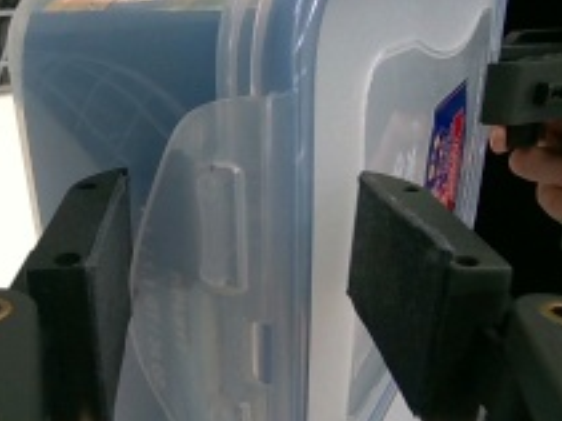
### I want to know how far the spot at (x=286, y=43) is from the camera.
A: 10 centimetres
B: 15 centimetres
A

### Range to the spot at (x=494, y=315)?
A: 39 centimetres
B: 8 centimetres
C: 18 centimetres
B

### Any idea how far the spot at (x=494, y=315) is from the spot at (x=281, y=331)?
A: 1 centimetre
B: 3 centimetres
C: 5 centimetres
D: 2 centimetres
C

### By how much does the camera's distance to the spot at (x=281, y=331) exceed its distance to the spot at (x=78, y=414)?
A: 13 centimetres
B: 4 centimetres
C: 7 centimetres
D: 25 centimetres
B

### If I'm looking through this camera, how far away is the spot at (x=265, y=17)?
A: 6 centimetres
B: 10 centimetres
C: 3 centimetres
D: 2 centimetres
B

